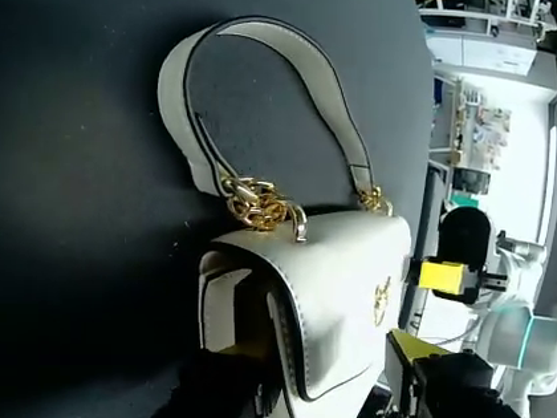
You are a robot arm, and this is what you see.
point (479,86) behind point (301,263) (depth) - 358.1 centimetres
depth to point (438,155) - 414.1 centimetres
farther target (point (484,272), point (334,275)) - point (484,272)
point (553,274) range from camera - 307.0 centimetres
point (458,260) depth from viewpoint - 27.6 centimetres
